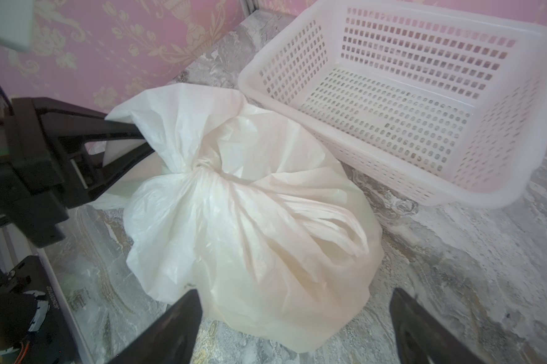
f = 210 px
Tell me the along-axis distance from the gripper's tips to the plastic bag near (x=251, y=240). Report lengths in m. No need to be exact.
0.06 metres
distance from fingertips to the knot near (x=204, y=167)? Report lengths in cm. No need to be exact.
13 centimetres
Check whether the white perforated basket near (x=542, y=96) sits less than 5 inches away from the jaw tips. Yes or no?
no
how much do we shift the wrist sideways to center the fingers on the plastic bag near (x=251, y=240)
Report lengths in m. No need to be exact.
0.03 metres left
